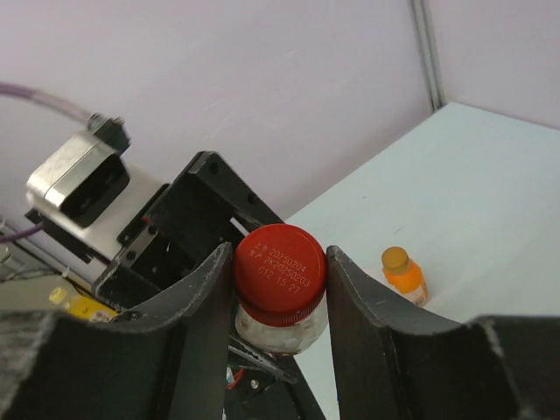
real distance point (392, 122) to point (483, 109): 217 millimetres
depth order point (474, 256) vs point (102, 312) - farther: point (102, 312)
depth gap point (392, 122) vs point (185, 407): 855 millimetres
